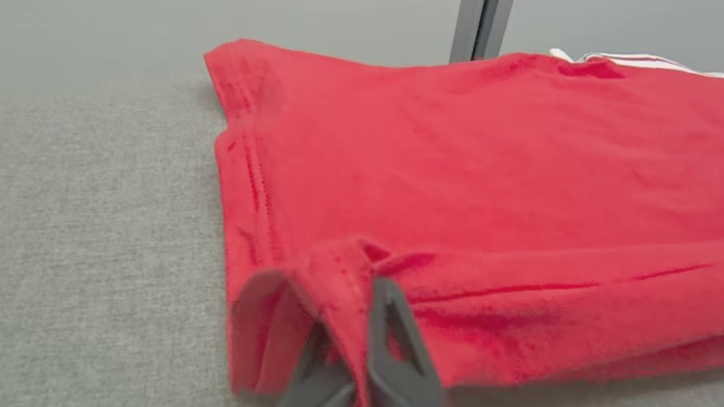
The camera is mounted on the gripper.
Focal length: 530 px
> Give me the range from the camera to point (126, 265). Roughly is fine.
7 inches
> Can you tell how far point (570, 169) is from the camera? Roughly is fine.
9 inches
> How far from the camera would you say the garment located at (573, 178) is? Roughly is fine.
9 inches
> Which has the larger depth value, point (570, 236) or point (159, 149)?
Point (159, 149)
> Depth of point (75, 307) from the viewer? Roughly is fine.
6 inches
